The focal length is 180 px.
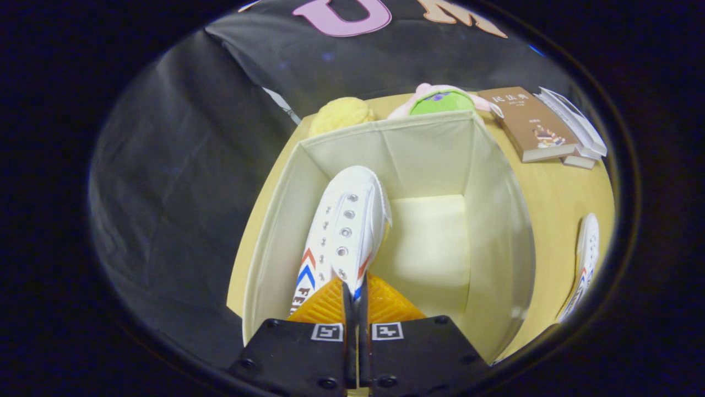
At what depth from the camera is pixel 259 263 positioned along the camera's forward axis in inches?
5.42

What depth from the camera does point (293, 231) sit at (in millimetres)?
181

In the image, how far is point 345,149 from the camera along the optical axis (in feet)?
0.675

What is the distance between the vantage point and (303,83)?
21.87 inches

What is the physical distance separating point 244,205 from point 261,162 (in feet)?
0.719

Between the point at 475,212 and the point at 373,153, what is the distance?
154 millimetres

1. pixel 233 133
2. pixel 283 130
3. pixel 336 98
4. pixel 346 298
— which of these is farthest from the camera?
pixel 283 130

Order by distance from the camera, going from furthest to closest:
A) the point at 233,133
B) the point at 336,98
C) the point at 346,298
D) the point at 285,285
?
the point at 336,98, the point at 233,133, the point at 285,285, the point at 346,298

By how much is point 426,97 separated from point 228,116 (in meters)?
0.667

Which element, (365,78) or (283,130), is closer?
(365,78)

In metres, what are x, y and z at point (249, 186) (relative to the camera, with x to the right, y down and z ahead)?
(-0.426, -0.085, 0.623)

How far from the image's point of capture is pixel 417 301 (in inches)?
8.50

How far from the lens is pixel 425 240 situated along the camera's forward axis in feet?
0.830

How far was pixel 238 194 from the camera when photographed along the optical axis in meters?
0.578

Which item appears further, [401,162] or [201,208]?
[201,208]

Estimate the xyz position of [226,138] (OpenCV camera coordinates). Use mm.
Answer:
(-479, -283, 489)

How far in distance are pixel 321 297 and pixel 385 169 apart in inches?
7.40

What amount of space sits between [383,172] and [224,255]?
640 mm

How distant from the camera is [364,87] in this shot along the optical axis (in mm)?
572

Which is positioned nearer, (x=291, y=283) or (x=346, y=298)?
(x=346, y=298)

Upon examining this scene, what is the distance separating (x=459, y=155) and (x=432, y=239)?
0.468 ft

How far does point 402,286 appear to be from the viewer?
0.775 ft

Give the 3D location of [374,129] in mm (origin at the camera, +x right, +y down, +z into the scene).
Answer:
(19, -90, 172)
